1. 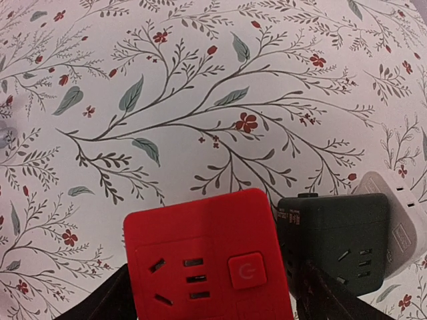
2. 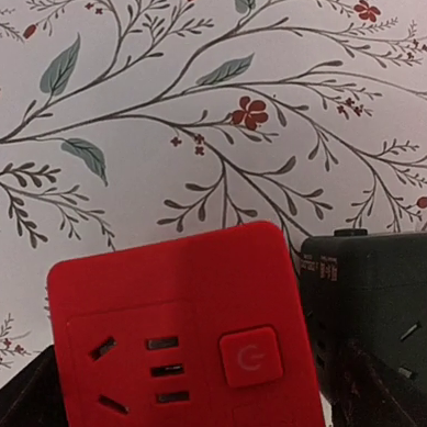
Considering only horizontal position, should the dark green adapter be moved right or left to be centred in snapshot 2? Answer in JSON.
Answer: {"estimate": "left"}
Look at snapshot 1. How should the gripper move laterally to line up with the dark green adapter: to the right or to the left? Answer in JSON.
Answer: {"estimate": "right"}
